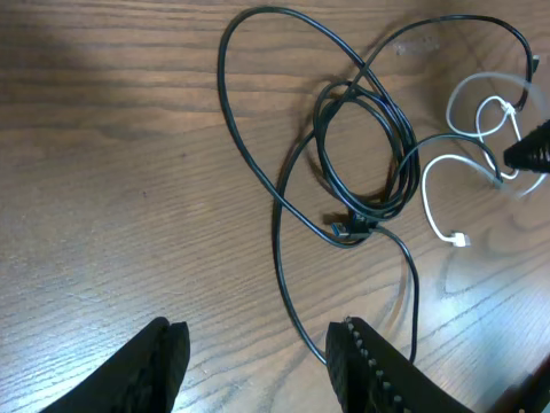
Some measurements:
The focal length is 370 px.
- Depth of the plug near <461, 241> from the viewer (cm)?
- 41.5 centimetres
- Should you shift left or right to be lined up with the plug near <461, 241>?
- Right
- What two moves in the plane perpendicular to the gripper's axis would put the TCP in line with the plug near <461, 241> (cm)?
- Right: 22.6 centimetres, then down: 14.5 centimetres
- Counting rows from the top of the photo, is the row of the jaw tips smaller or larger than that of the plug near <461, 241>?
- Larger
